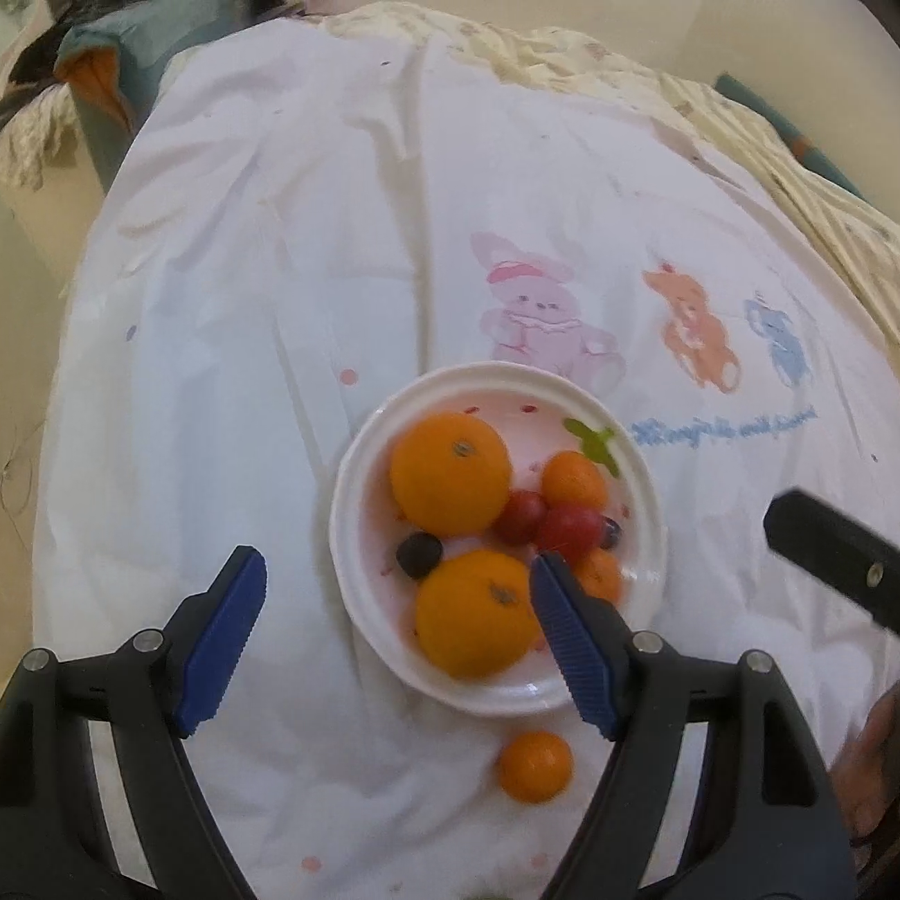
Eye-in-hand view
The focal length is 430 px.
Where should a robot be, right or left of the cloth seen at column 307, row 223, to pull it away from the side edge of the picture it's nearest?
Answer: right
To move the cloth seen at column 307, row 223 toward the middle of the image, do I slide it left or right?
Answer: right
